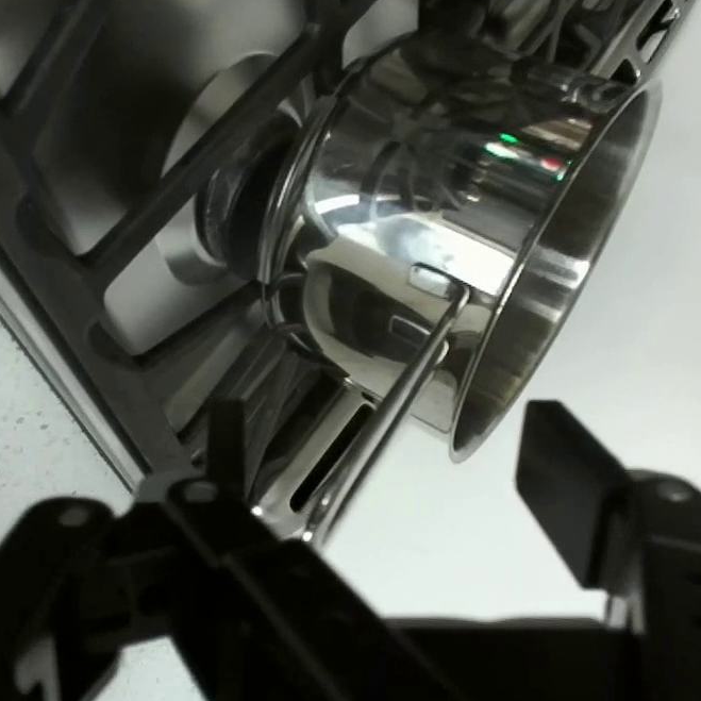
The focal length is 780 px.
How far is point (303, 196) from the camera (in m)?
0.317
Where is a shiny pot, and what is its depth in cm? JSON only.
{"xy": [462, 166], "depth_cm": 28.9}
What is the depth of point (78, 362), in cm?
28.4
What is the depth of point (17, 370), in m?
0.310
